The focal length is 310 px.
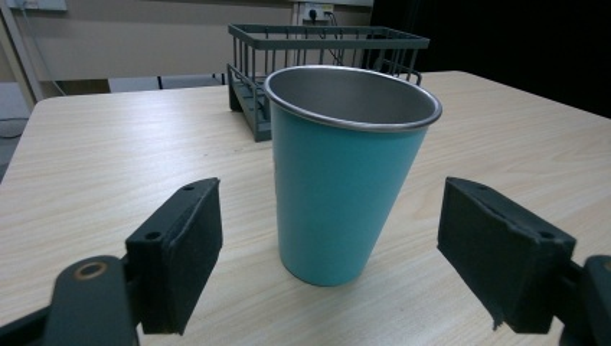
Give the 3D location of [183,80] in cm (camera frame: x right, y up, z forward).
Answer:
(-93.1, 71.4, 238.4)

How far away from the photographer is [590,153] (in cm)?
39.8

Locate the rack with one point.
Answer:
(317, 55)

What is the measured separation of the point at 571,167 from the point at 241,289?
1.283ft

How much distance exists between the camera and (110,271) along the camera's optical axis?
5.9 centimetres

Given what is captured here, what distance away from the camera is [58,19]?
1.212m

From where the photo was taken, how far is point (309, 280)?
188mm

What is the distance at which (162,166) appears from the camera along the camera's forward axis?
0.280 m

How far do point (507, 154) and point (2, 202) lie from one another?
18.99 inches

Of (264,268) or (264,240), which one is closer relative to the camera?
(264,268)

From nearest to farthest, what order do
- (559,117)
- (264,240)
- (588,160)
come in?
(264,240) → (588,160) → (559,117)

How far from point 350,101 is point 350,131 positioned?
0.080 m

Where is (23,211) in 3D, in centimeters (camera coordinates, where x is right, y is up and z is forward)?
(-19.7, -2.7, 21.7)

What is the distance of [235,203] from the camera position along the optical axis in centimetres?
24.7

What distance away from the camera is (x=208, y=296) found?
17.6 cm

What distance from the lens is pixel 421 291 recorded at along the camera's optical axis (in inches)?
7.59

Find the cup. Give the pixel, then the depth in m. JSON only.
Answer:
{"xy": [346, 173], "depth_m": 0.132}

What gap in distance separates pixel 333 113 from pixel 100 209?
181mm

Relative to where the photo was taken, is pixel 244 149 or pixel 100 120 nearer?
pixel 244 149
